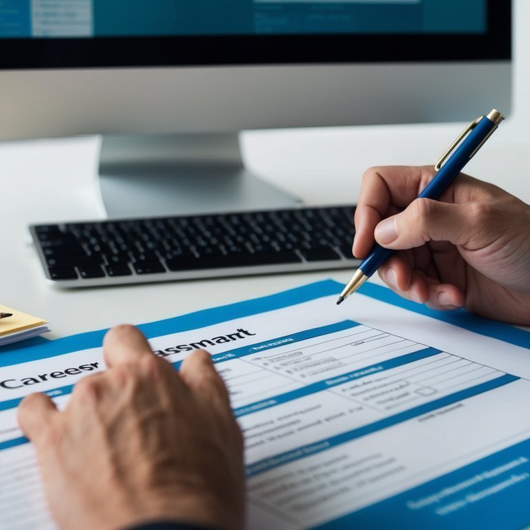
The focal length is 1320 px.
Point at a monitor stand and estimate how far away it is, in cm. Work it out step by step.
Location: (181, 177)
Endpoints: (98, 171), (298, 201)
Span in pixels = √((298 - 98)² + (201 - 171)²) = 202 px
True span ≈ 17.1 cm
Distance from the camera = focal length × true span / span in pixels = 1320 × 17.1 / 202 = 111.7 cm
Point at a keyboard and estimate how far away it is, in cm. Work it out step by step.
Location: (196, 247)
Endpoints: (41, 255), (350, 236)
Span in pixels = √((350 - 41)² + (255 - 236)²) = 310 px
True span ≈ 21.9 cm
Distance from the camera = focal length × true span / span in pixels = 1320 × 21.9 / 310 = 93.3 cm
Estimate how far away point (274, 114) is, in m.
1.082
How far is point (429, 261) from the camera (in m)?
0.895
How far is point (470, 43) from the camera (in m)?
1.109
